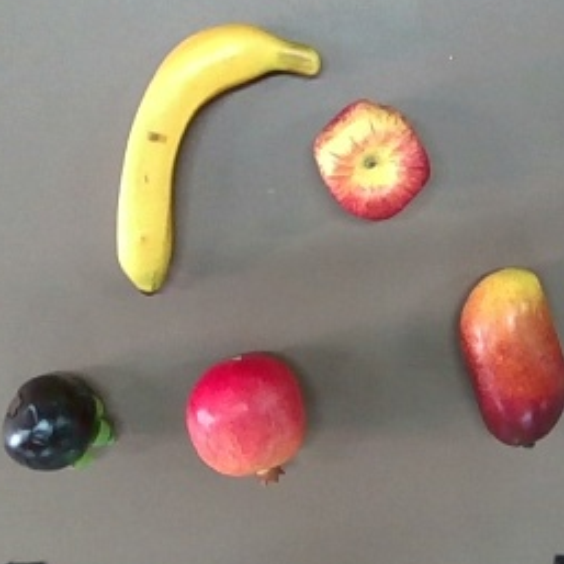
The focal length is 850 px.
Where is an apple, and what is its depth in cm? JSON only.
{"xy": [371, 159], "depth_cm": 50.0}
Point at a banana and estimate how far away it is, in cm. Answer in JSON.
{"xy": [227, 58], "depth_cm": 51.3}
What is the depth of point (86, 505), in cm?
61.6
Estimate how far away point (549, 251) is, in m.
0.579
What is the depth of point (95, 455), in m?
0.600
